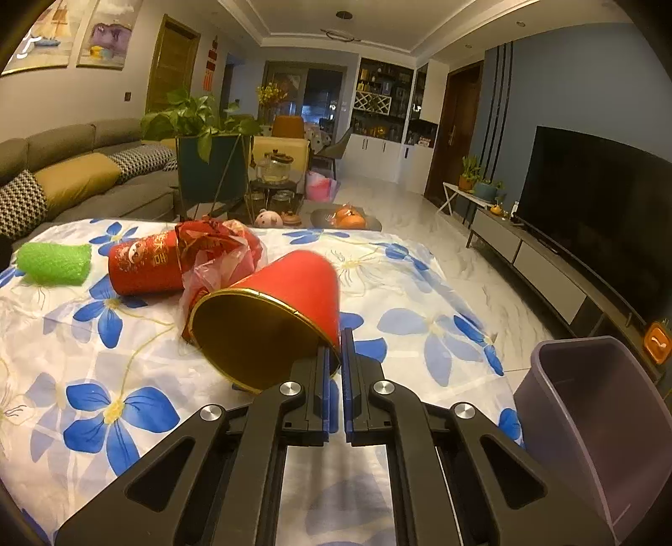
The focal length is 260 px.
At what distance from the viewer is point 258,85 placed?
3.77 m

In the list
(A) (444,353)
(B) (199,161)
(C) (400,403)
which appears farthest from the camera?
(B) (199,161)

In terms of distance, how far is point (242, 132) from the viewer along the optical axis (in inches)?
17.57

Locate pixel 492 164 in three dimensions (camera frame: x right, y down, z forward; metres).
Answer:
(1.734, -1.238, 2.306)

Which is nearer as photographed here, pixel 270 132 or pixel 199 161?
pixel 199 161

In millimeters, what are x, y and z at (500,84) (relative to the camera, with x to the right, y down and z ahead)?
(1875, -2178, 1895)

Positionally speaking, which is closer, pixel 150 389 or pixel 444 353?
pixel 150 389

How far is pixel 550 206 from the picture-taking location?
136.4 centimetres

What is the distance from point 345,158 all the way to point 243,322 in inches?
192.83

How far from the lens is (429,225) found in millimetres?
2564

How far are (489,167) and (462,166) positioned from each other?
0.67 m

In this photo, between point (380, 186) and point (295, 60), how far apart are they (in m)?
2.98

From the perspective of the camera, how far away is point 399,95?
3861 millimetres

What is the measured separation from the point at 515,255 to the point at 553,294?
0.46 meters

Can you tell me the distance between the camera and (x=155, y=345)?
165 millimetres

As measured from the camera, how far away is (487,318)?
4.105 feet

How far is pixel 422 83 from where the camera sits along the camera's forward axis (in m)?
3.46

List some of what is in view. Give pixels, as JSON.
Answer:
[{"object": "TV", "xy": [597, 210]}, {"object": "purple bin", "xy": [588, 420]}]
